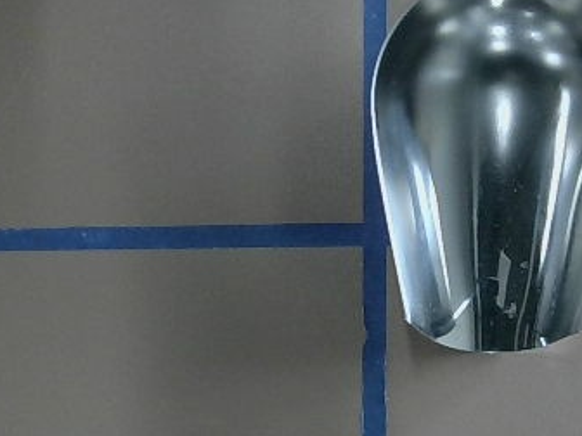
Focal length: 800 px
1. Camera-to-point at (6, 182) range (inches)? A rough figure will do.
15
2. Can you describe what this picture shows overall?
A shiny metal scoop-like object sits at the right side of a plain grey-brown surface, partly cut off by the frame. Blue strips cross the surface, one running up and down and another heading left from it. The rest of the surface is bare.
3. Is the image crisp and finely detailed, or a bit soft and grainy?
It is a bit soft and grainy.
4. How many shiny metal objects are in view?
There is one shiny metal object.
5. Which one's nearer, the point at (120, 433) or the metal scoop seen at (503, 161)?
metal scoop seen at (503, 161)
